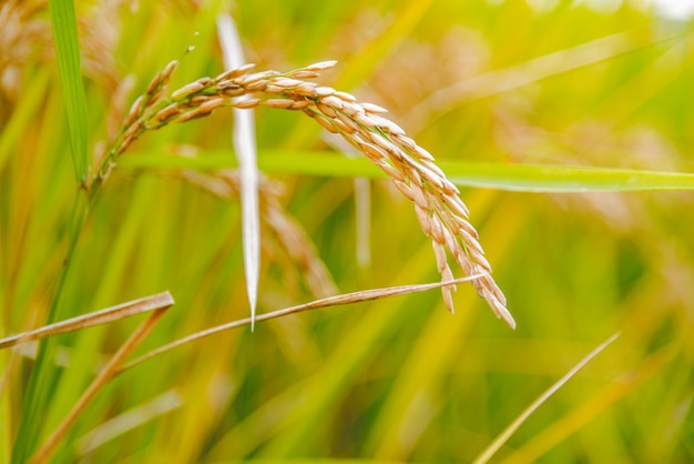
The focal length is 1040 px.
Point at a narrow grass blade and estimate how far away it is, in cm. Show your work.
Pixel: (299, 309)
Endpoints: (123, 369), (479, 275)
Size in pixels = sqrt((479 - 123)**2 + (369 - 275)**2) = 368 px
Physical size ~ 8.8 cm
Distance from the camera = focal length * physical size / size in pixels = 1040 * 8.8 / 368 = 24.9 cm
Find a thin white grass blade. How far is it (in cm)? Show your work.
Pixel: (244, 167)
Endpoints: (228, 16), (253, 326)
Size in pixels = sqrt((253 - 228)**2 + (326 - 16)**2) = 311 px
Physical size ~ 9.0 cm
Distance from the camera = focal length * physical size / size in pixels = 1040 * 9.0 / 311 = 30.1 cm
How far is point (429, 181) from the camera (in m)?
0.225
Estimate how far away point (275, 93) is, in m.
0.236
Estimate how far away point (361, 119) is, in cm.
22.4
